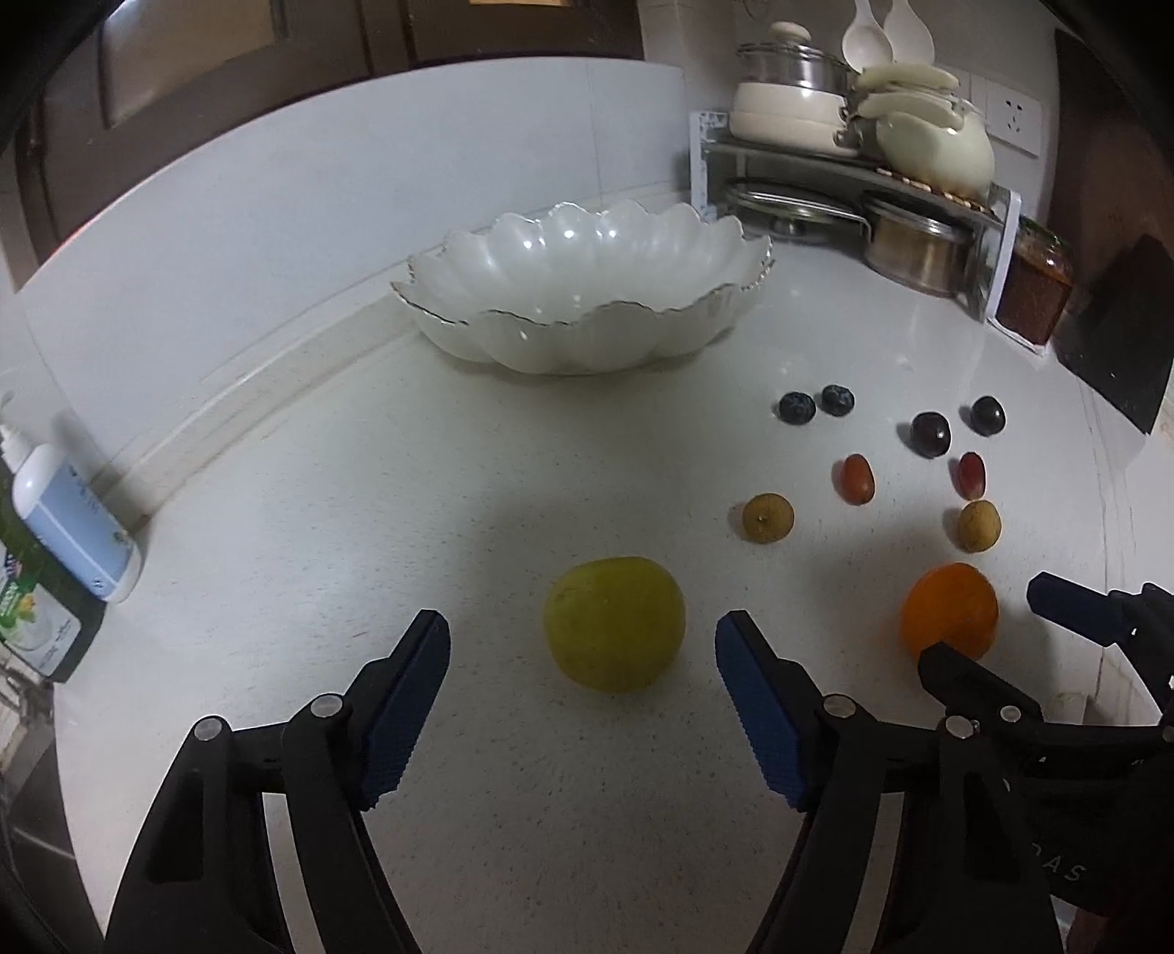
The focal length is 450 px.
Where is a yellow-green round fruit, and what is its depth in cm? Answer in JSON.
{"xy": [615, 624], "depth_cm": 13.0}
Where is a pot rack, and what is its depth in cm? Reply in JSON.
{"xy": [877, 176], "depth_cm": 30.9}
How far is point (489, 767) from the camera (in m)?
0.140
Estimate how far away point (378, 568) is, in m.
0.204
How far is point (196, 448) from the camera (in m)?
0.278
